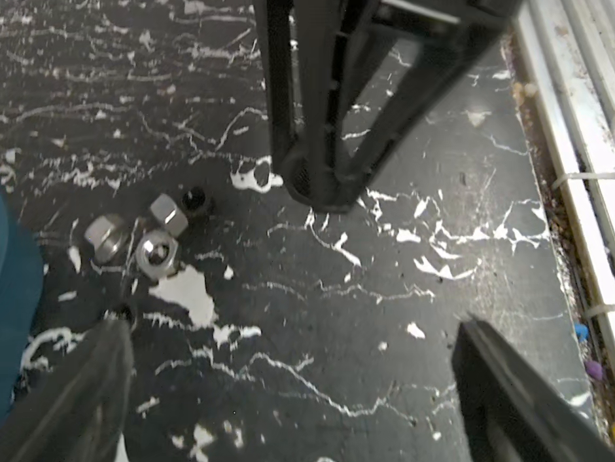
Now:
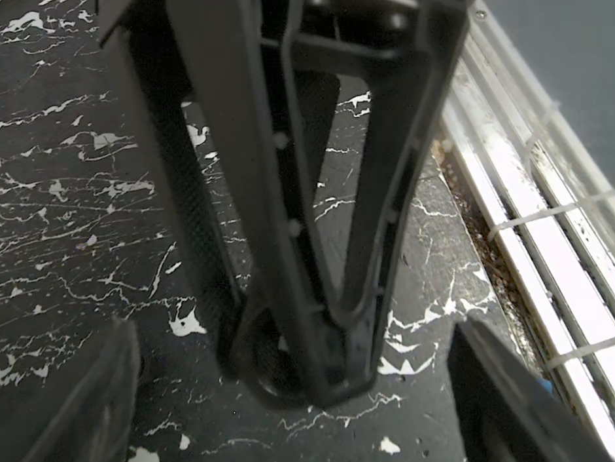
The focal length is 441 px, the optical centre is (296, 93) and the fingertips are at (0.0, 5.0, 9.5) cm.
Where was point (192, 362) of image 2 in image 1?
[245, 211]
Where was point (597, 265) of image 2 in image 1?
out of view
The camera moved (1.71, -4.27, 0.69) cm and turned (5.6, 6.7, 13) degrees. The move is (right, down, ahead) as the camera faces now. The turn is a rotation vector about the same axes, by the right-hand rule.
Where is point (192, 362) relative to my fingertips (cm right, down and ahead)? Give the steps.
Match in image 1: (245, 211)
Lens distortion: small, but non-square pixels can throw off triangulation
Depth by eye ≈ 26.0 cm
Right of the camera ≈ -6.1 cm
Down from the camera ≈ 14.9 cm
From the fingertips = (right, down, depth) − fingertips = (-6.1, 14.9, 26.0) − (0.0, 5.0, 9.5) = (-6.1, 9.9, 16.5) cm
Would closing now pinch that exact spot? no
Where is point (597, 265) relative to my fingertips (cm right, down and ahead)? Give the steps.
Match in image 1: out of view, so can't triangulate
Depth by eye ≈ 27.8 cm
Right of the camera ≈ 19.1 cm
Down from the camera ≈ 10.2 cm
From the fingertips = (right, down, depth) − fingertips = (19.1, 10.2, 27.8) − (0.0, 5.0, 9.5) = (19.1, 5.2, 18.3) cm
Would closing now pinch that exact spot? no
